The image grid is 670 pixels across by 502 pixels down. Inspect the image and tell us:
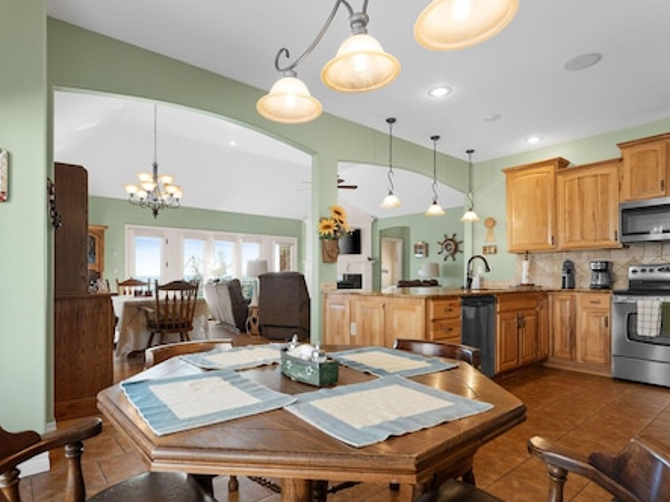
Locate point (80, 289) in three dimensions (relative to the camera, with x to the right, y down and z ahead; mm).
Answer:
(-1906, 295, 2840)

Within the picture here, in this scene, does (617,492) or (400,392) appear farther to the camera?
(400,392)

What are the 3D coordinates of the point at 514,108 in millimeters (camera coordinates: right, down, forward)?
(1783, -1408, 4199)

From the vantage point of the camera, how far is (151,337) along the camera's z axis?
15.1ft

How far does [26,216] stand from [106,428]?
59.6 inches

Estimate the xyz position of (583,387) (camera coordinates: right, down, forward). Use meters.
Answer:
(2.35, 1.32, 3.83)

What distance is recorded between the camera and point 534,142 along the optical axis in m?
5.26

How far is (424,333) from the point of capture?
3.27m

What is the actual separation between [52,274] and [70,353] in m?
0.66

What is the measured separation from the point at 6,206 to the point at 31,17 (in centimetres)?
105

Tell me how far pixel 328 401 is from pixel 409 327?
2.45 m

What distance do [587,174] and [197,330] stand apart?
4.99m

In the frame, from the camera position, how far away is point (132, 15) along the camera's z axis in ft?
8.66

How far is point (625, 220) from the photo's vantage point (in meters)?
4.41

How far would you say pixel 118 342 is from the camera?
176 inches

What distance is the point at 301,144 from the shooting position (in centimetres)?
402

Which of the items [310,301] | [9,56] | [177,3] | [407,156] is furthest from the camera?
[407,156]

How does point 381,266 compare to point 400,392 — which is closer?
point 400,392

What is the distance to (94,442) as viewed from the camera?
2336 millimetres

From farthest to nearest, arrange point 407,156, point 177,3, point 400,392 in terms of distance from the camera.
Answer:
point 407,156, point 177,3, point 400,392

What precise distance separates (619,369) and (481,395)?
3.88 m

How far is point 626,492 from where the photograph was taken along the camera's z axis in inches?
30.8

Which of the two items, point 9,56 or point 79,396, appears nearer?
point 9,56
